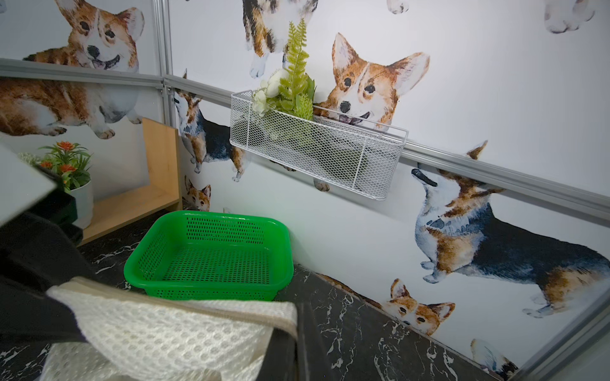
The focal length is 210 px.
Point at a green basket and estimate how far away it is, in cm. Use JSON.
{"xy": [202, 256], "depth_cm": 64.5}
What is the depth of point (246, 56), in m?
0.592
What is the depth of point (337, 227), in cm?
63.2
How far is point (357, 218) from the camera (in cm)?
59.7
